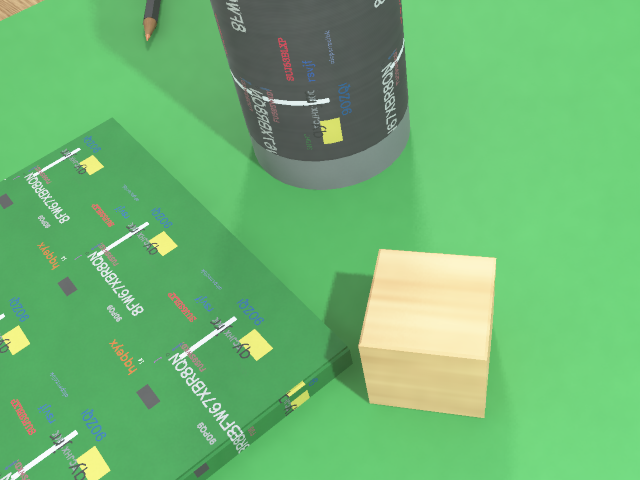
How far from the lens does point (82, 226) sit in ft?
0.893

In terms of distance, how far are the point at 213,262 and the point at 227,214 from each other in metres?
0.032

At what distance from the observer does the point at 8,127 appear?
33.3 cm

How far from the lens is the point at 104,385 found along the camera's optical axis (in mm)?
226

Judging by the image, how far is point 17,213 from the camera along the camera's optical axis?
0.925 ft

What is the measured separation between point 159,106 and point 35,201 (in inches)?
2.83

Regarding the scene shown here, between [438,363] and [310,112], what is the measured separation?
0.329ft

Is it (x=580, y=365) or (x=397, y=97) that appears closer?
(x=580, y=365)

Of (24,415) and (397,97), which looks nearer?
(24,415)

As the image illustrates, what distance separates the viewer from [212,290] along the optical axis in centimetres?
24.4

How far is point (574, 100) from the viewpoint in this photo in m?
0.290

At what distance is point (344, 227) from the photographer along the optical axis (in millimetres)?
266

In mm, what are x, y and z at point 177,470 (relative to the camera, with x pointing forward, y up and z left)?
(205, -64, 39)

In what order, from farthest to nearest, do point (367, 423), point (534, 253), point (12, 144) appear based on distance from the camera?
point (12, 144), point (534, 253), point (367, 423)

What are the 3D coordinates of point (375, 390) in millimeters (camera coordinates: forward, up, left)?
(212, -43, -16)

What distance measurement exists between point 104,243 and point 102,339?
0.136ft

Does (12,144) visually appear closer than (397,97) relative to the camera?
No

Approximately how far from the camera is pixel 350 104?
250mm

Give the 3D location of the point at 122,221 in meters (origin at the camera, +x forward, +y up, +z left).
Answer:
(0.271, 0.007, 0.072)

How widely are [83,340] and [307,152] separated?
0.325ft

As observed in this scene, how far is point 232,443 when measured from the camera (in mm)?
210

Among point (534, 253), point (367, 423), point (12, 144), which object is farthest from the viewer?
point (12, 144)

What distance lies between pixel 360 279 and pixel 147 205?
0.085 metres
